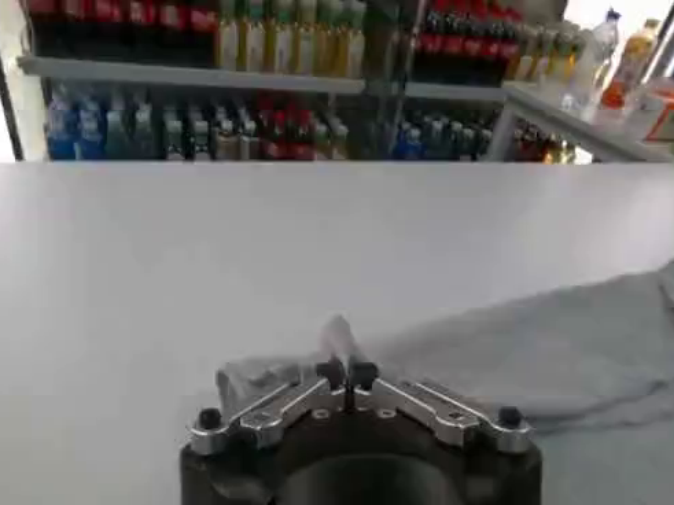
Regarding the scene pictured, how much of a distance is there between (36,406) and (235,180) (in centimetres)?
33.5

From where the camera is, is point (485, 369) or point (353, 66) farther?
point (353, 66)

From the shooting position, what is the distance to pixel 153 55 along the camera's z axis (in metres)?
1.133

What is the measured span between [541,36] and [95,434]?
1.711 m

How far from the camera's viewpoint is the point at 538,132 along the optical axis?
5.648 feet

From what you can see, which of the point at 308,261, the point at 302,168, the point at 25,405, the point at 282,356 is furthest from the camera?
the point at 302,168

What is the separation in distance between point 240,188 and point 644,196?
0.617 m

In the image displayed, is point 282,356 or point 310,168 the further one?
point 310,168

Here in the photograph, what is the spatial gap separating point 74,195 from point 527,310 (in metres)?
0.448

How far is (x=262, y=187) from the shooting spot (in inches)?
20.82

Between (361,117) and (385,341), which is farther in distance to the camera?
(361,117)

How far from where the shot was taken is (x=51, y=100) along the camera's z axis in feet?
4.216

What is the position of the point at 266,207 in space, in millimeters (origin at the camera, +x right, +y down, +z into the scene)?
(-77, -48, 491)

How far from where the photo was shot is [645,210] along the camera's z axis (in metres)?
0.666

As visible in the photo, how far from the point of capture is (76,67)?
1.062 metres

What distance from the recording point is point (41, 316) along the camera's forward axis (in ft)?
1.023

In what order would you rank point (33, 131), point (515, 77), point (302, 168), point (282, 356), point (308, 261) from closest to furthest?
point (282, 356)
point (308, 261)
point (302, 168)
point (33, 131)
point (515, 77)

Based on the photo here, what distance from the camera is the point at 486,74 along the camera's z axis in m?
1.526

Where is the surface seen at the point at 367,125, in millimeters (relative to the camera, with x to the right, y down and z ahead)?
(91, -387, 1394)

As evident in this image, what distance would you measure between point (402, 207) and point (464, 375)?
257mm

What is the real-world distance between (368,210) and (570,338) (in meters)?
0.245

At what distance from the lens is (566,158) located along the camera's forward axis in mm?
1798

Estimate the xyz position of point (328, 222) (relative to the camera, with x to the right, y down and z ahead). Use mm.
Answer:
(-9, -31, 487)
